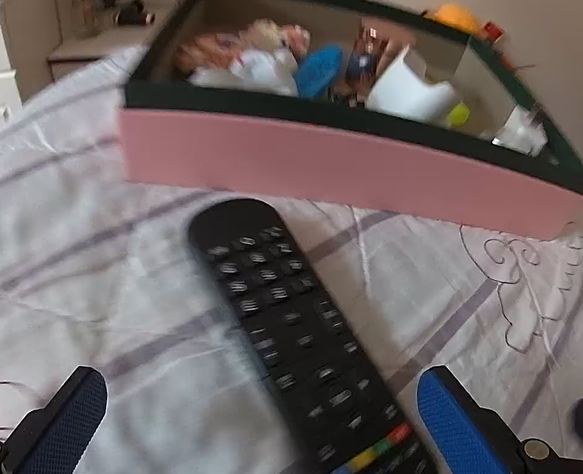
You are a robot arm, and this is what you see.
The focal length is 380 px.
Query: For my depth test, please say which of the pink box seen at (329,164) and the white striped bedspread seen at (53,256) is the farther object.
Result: The pink box is the more distant one.
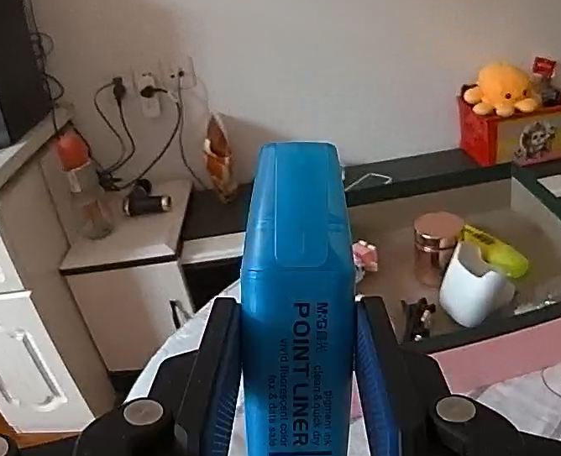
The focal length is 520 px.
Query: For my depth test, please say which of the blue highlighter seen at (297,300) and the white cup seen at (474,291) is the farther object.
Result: The white cup is the more distant one.
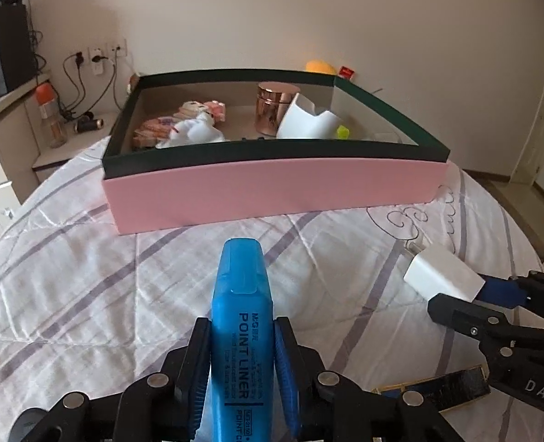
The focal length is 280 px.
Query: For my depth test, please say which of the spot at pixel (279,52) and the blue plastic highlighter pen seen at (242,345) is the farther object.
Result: The spot at pixel (279,52) is the more distant one.
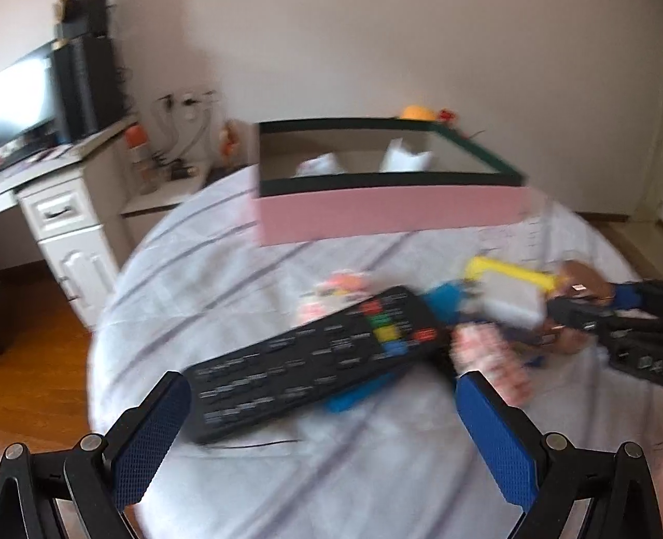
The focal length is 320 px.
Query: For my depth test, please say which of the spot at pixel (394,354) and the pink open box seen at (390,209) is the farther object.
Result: The pink open box seen at (390,209) is the more distant one.
